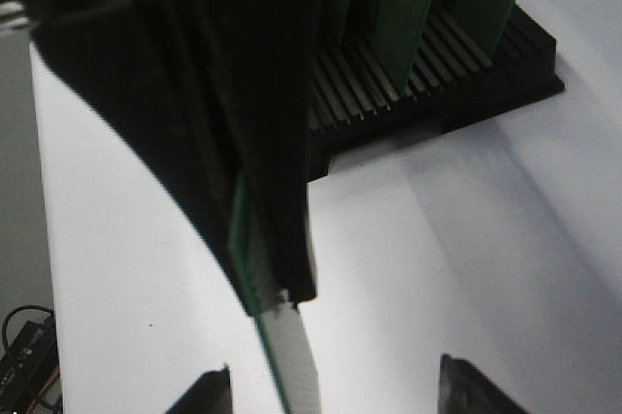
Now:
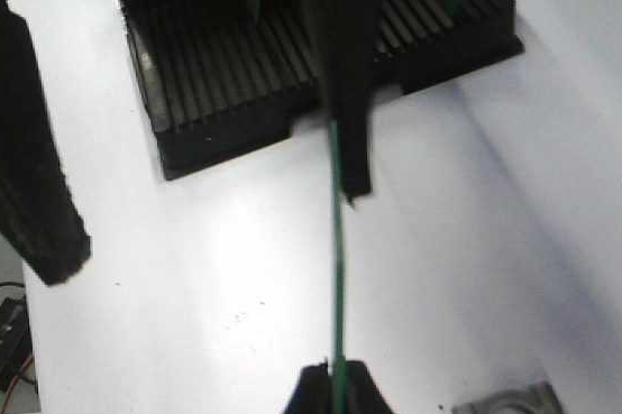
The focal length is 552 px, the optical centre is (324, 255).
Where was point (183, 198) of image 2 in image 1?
hidden
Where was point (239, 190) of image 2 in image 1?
hidden
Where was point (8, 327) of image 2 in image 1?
[28, 350]
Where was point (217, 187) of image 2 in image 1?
hidden
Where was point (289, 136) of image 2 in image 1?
[326, 173]
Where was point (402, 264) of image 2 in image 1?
[443, 309]
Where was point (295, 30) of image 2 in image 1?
[332, 68]
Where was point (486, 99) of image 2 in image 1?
[527, 138]
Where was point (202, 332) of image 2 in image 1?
[236, 377]
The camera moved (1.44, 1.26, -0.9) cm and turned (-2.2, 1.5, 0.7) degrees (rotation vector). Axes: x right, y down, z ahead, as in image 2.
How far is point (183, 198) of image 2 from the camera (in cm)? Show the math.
Same point in image 1: hidden, so can't triangulate
Depth by eye ≈ 37.7 cm
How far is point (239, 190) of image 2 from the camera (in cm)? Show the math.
Same point in image 1: hidden, so can't triangulate
Depth by eye ≈ 37.5 cm
